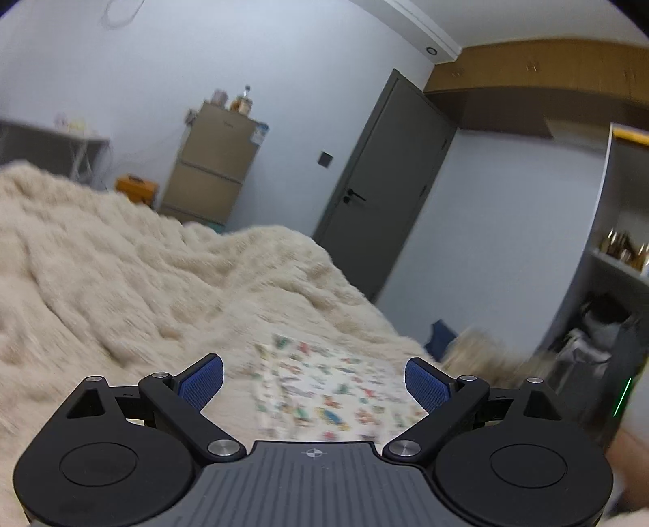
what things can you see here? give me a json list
["fluffy cream blanket", "patterned white cloth", "door", "small fridge", "orange box", "white table", "wooden overhead cabinets", "shelf unit", "black gripper"]
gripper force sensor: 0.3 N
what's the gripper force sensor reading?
the gripper force sensor reads 0.3 N.
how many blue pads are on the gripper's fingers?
two blue pads
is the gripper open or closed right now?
the gripper is open, with a wide gap between its two fingers.
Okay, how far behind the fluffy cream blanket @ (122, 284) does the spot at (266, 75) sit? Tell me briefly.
My estimate is 3.9 feet.
